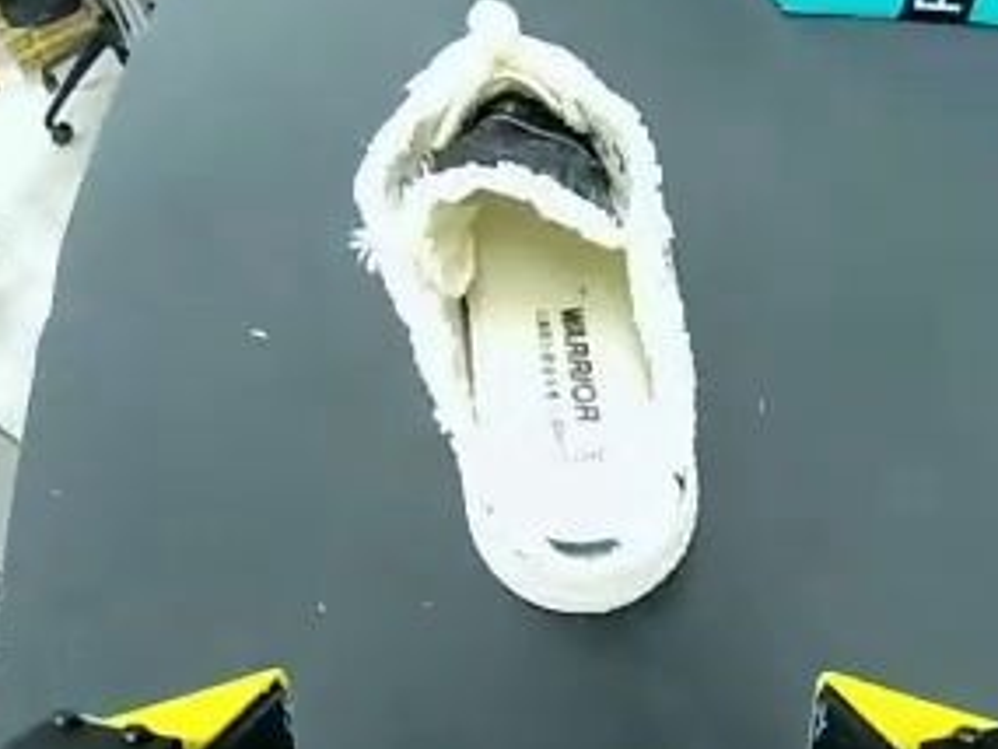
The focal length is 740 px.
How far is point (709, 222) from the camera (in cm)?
32.0
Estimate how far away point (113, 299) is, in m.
0.327
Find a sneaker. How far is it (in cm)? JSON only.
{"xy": [513, 236], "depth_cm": 27.3}
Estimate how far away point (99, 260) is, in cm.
34.2
